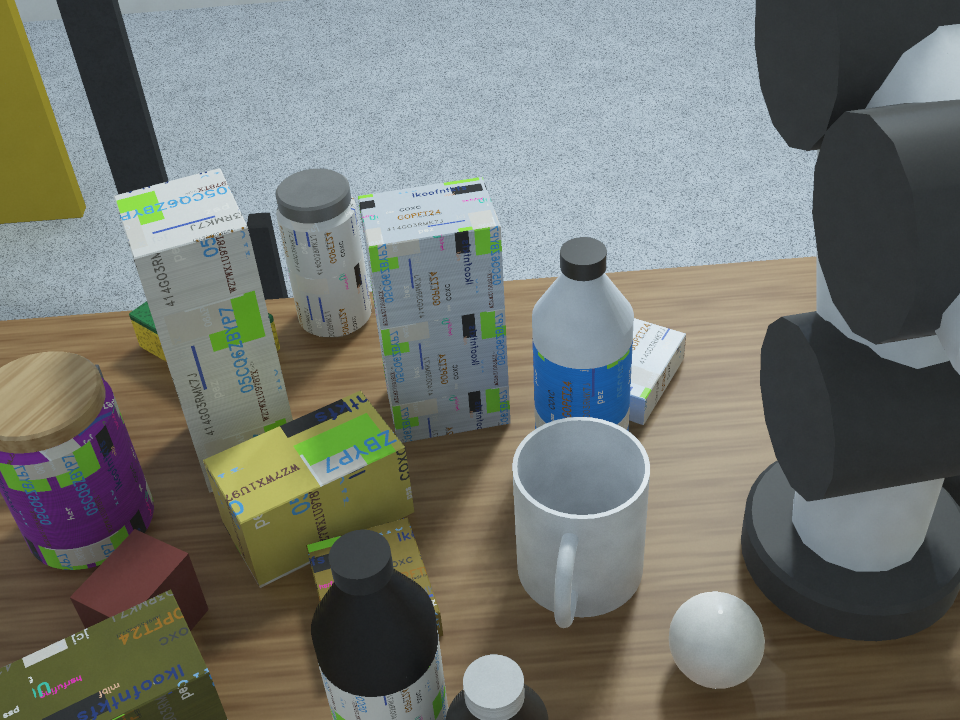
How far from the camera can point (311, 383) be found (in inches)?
35.91

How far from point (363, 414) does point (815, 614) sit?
1.061 ft

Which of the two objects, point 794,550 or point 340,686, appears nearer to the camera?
point 340,686

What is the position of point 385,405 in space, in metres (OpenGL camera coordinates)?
(-0.074, -0.036, -0.889)

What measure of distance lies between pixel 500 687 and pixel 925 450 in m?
0.264

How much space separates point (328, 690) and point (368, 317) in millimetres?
419

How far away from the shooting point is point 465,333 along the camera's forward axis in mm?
797

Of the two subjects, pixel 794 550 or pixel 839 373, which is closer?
pixel 839 373

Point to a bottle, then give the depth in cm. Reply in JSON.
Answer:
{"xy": [582, 341], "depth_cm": 73.9}

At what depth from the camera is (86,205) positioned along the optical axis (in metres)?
2.747

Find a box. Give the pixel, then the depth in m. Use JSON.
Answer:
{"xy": [439, 306], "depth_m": 0.776}

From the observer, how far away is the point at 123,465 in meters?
0.758

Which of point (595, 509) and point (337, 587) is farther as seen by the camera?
point (595, 509)

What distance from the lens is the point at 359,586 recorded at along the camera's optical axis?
54.0cm

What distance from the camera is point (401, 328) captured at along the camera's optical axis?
2.568 ft

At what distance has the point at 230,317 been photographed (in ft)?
2.429

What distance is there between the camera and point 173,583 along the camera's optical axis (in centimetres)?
70.9

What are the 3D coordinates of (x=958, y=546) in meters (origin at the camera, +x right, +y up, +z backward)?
(0.302, -0.118, -0.717)

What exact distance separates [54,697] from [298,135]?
2.449 m
